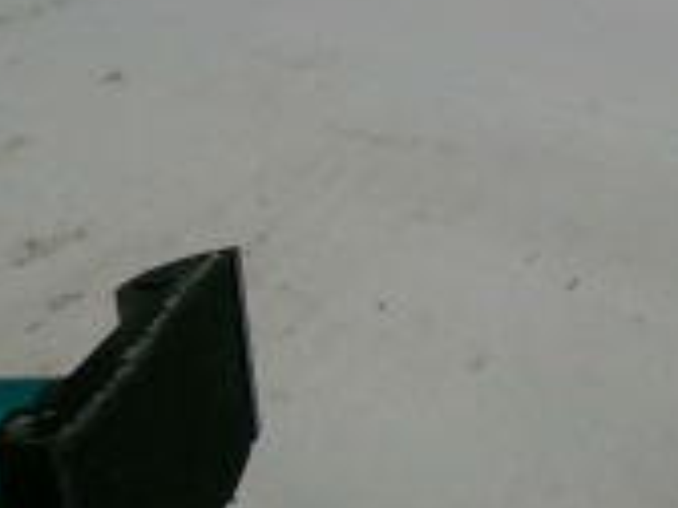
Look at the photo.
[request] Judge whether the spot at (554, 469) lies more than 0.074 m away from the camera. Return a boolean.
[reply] true
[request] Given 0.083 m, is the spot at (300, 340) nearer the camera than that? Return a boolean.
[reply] false
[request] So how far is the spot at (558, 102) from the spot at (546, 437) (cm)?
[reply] about 13.6 cm
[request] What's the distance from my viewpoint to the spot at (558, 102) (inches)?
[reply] about 10.4 in
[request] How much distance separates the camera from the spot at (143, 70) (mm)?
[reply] about 351 mm
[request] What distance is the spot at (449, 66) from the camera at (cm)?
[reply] about 30.1 cm
